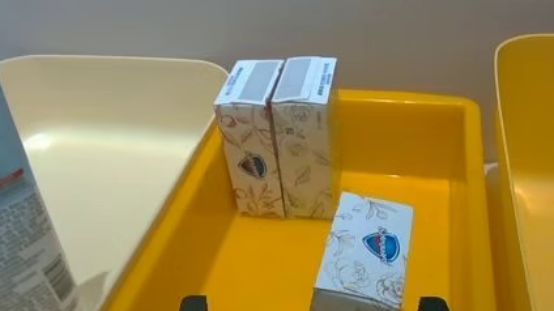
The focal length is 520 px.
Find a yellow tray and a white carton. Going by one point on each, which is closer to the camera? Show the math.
Yellow tray: at (408, 147), depth ≈ 39.0 cm
White carton: at (359, 288), depth ≈ 20.4 cm
Depths: 20.4 < 39.0
Closer to the camera: white carton
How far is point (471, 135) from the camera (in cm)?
33.3
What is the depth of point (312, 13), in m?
0.38
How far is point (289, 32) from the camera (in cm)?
39.2
